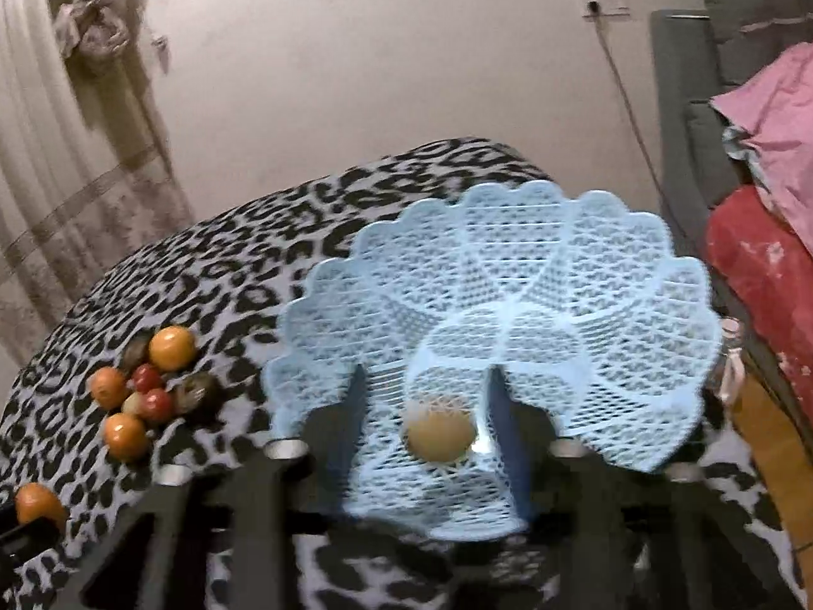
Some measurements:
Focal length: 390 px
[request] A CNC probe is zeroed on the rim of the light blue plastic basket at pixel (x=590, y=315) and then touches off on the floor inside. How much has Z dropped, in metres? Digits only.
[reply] 0.052
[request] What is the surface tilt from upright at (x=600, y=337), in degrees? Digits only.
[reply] 59
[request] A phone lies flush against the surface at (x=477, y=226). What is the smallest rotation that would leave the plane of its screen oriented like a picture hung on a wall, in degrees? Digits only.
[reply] 33
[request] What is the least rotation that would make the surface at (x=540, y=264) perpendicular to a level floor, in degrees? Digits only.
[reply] 48
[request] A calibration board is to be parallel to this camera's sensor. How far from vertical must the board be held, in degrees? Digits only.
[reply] 40
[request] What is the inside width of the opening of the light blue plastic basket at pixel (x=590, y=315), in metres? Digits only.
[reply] 0.203
